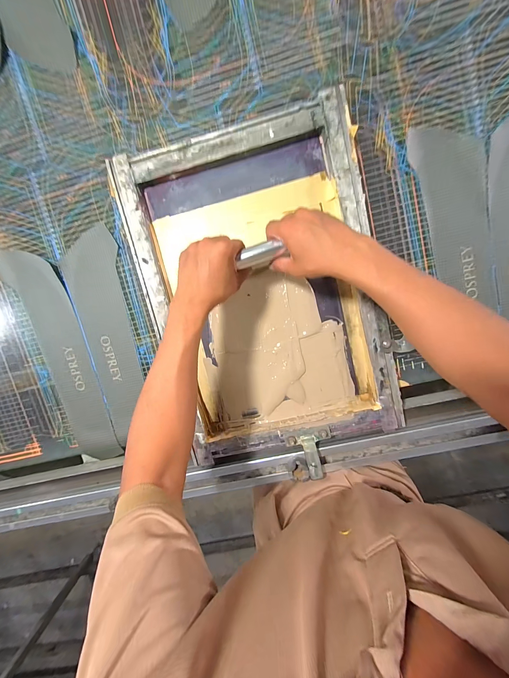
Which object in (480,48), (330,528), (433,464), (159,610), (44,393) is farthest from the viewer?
(433,464)

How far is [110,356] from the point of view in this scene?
53.0cm

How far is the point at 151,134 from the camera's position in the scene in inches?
18.29

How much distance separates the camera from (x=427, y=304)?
0.868 feet

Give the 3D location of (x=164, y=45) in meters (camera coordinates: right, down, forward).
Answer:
(-0.149, -0.486, 0.443)

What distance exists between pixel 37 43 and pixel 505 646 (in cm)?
87.6

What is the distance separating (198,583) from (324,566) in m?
0.11

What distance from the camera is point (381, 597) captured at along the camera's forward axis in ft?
0.60

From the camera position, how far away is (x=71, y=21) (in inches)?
17.60

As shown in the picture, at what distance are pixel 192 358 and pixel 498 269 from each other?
1.750ft

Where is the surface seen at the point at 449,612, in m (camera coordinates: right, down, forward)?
(0.112, 0.158, 0.155)

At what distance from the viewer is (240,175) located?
0.46 metres

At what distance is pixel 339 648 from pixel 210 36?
75.1cm

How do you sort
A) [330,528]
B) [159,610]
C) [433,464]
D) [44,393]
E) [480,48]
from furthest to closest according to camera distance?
[433,464], [44,393], [480,48], [330,528], [159,610]

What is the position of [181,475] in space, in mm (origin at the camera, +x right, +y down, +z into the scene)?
(-86, 161, 316)

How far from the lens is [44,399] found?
21.59 inches

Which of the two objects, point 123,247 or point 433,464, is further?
point 433,464

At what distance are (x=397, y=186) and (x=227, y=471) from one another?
1.996ft

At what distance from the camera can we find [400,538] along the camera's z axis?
0.23m

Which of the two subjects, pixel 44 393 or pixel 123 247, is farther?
pixel 44 393

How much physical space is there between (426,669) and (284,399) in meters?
0.37

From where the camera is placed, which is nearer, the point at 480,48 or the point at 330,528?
the point at 330,528

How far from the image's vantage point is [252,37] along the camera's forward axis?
1.416ft
